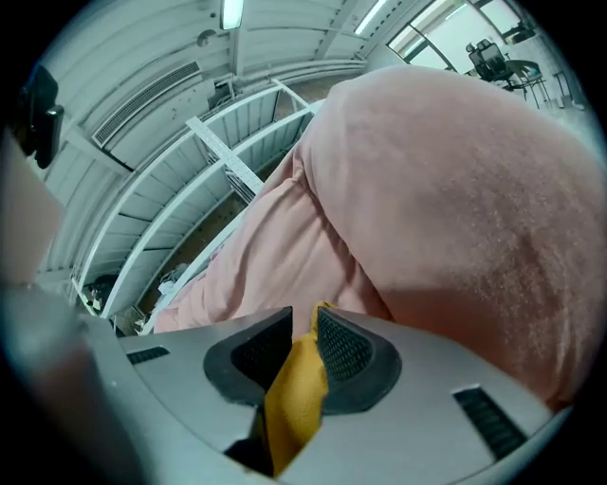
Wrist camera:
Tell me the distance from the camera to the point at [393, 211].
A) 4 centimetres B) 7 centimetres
B)

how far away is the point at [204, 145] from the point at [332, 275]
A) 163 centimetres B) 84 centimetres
A)

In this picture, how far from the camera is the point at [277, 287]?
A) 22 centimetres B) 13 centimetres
B)

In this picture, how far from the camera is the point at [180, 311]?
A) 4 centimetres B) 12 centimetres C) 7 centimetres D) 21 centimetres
D)

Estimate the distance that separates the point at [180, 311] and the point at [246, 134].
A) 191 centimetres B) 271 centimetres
A)

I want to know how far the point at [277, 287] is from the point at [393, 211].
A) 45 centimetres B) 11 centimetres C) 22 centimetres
B)

